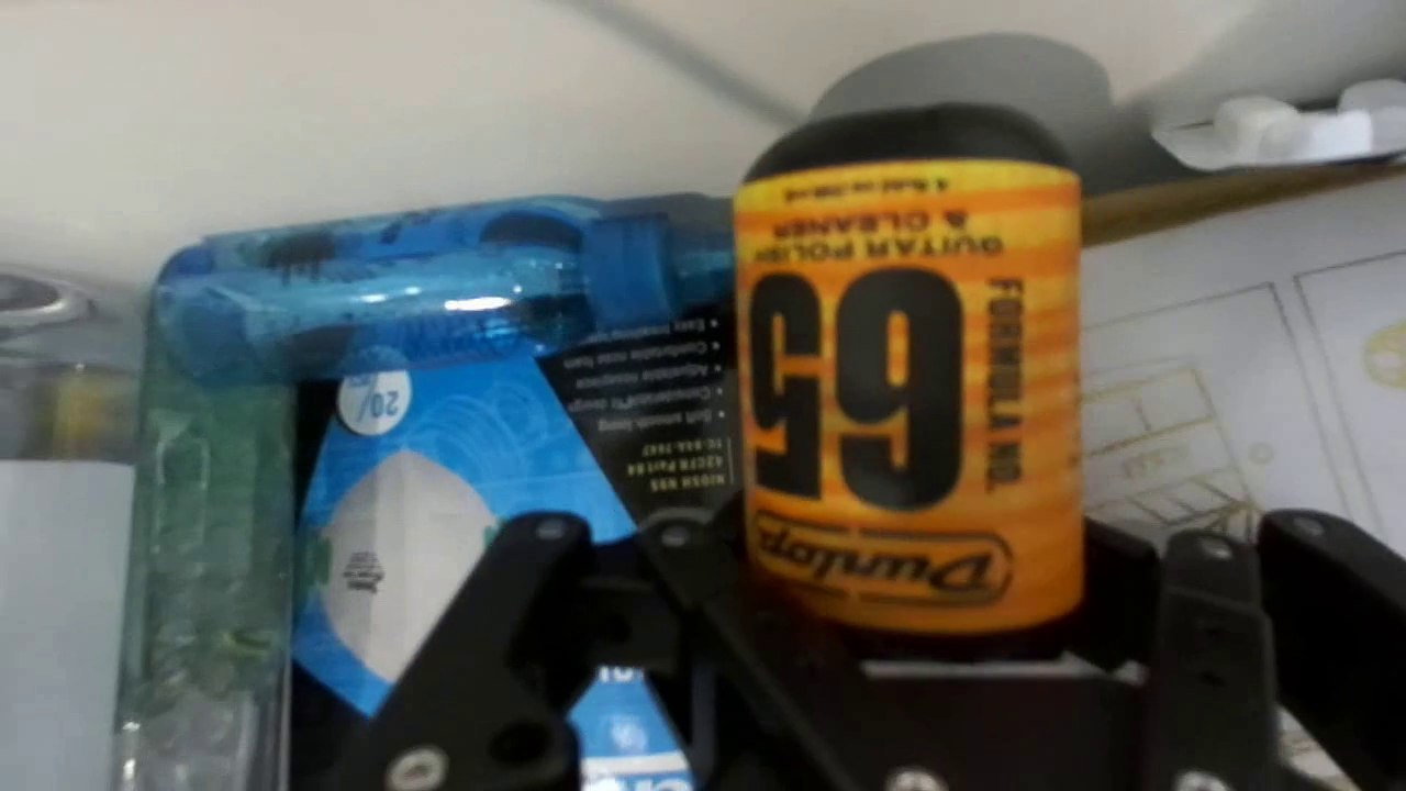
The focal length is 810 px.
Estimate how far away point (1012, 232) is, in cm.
10.8
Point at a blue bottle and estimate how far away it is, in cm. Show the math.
Position in the image: (486, 281)
Edges: (435, 210), (452, 363)
Size in pixels = sqrt((452 - 435)^2 + (363 - 210)^2) = 154 px
Physical size: about 3.1 cm
Depth = focal length * physical size / size in pixels = 810 * 3.1 / 154 = 16.3 cm
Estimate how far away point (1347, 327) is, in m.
0.135
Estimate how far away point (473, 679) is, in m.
0.092
